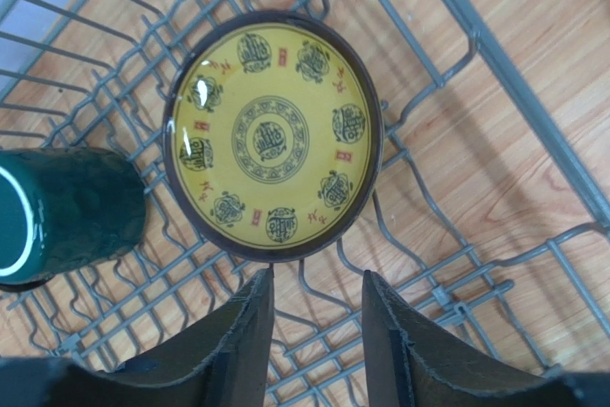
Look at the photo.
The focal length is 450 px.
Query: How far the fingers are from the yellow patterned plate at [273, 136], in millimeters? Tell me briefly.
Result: roughly 157 mm
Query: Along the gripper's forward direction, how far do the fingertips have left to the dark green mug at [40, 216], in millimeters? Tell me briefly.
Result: Roughly 88 mm.
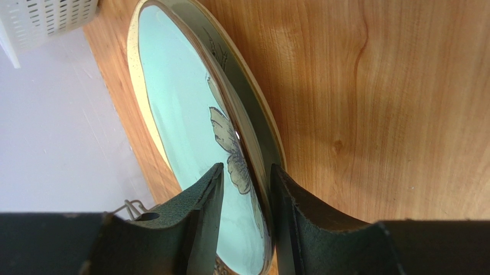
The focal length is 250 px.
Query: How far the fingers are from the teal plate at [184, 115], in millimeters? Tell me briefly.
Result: roughly 93 mm
